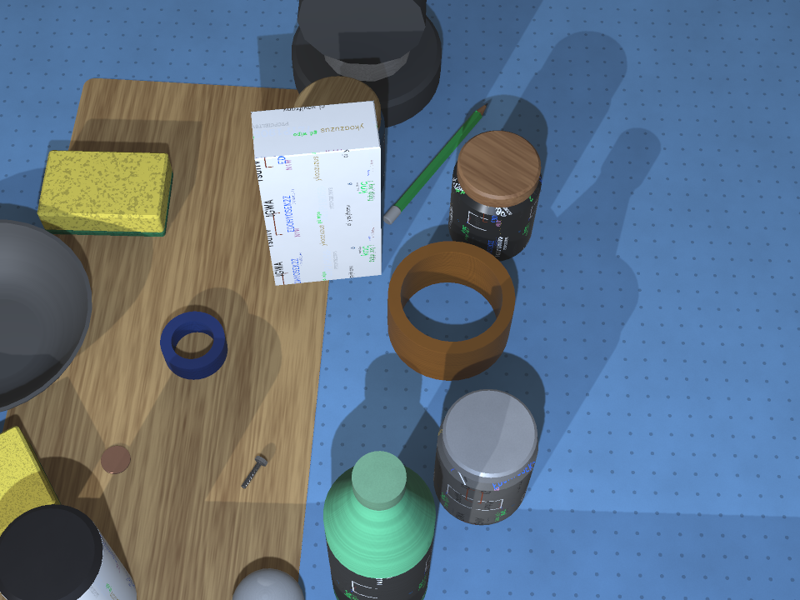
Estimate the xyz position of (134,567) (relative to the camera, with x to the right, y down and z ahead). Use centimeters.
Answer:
(-18.6, 18.7, 84.2)

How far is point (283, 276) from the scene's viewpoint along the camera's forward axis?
3.075ft

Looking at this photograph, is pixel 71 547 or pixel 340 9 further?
pixel 340 9

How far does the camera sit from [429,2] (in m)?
1.09

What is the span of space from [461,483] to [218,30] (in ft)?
1.64

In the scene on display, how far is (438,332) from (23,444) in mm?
317

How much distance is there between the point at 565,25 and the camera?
108.0cm

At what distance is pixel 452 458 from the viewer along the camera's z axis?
780 mm

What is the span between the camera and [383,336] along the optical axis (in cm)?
93.1

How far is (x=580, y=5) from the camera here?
109.1 centimetres

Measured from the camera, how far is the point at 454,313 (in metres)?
0.94

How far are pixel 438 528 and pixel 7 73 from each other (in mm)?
549

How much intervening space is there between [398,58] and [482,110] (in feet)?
0.28

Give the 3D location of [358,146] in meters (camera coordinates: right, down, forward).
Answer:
(-0.028, -0.103, 0.802)

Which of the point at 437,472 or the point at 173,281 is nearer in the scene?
the point at 437,472

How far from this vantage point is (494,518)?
0.84 m

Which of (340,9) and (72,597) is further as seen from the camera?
(340,9)
